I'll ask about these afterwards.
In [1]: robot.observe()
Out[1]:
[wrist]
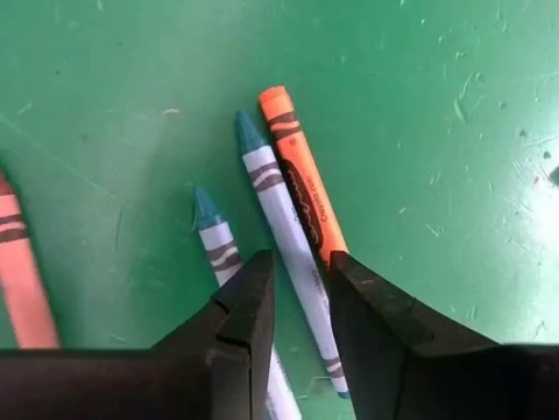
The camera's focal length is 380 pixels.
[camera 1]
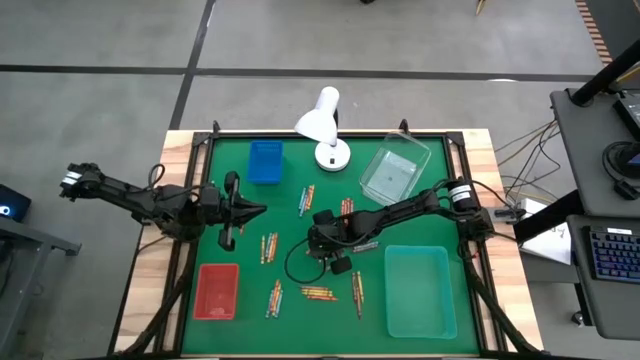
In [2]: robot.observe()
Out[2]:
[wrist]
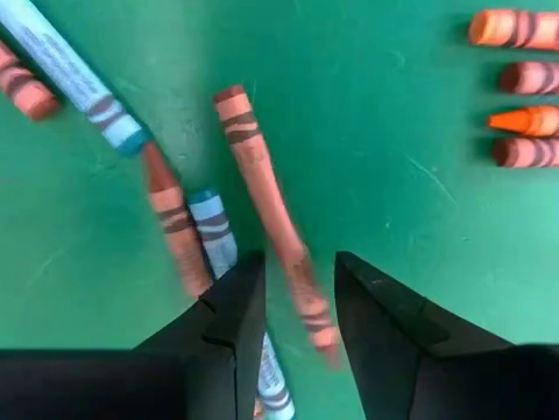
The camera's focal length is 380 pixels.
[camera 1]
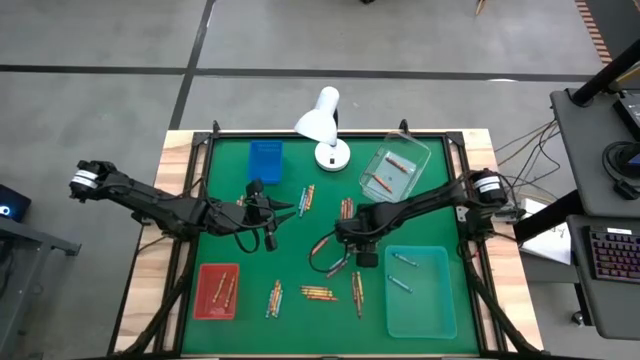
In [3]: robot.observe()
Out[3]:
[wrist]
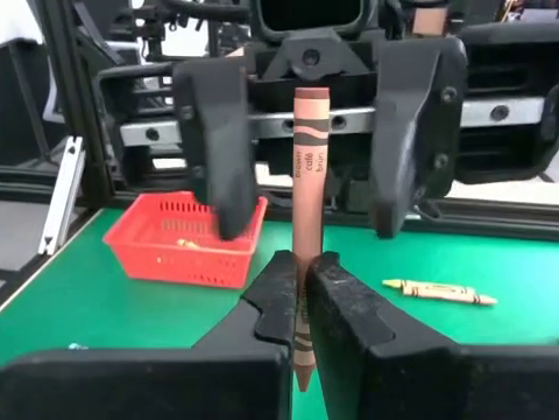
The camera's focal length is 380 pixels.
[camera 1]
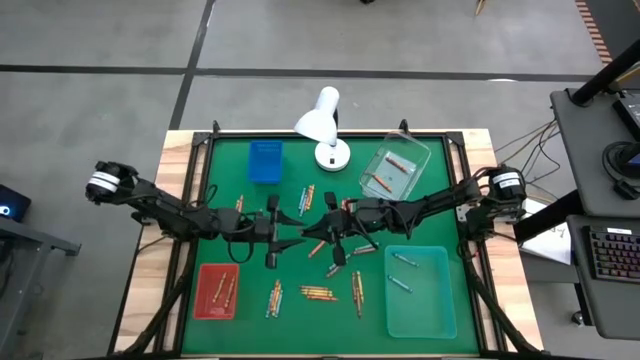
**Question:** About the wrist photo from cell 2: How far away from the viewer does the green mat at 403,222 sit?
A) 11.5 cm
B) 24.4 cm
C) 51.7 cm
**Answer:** A

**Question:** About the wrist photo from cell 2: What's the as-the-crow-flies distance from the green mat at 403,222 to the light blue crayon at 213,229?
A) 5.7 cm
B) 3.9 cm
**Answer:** A

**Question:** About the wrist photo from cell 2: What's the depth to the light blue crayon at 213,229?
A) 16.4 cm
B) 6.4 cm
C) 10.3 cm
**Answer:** C

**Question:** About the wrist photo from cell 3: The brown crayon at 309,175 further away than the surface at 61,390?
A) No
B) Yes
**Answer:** B

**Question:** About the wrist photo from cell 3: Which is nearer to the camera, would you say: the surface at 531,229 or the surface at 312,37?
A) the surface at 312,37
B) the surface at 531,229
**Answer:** A

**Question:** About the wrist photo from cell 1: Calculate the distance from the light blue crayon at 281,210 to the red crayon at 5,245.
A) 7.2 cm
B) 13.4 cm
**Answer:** A

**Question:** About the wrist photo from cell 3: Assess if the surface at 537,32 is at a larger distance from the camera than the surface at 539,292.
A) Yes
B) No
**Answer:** B

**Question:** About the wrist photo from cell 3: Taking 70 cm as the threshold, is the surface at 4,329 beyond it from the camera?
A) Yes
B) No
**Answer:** B

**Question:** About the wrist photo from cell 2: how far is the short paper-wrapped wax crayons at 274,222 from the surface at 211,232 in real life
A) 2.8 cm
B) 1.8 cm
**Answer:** B

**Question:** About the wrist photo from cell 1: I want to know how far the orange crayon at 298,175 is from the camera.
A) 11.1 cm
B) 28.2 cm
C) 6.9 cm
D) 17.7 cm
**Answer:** A

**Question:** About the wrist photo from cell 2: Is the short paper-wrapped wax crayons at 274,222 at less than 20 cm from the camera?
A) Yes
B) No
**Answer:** A

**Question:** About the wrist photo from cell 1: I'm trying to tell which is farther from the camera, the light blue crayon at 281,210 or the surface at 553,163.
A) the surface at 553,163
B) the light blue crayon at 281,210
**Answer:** A

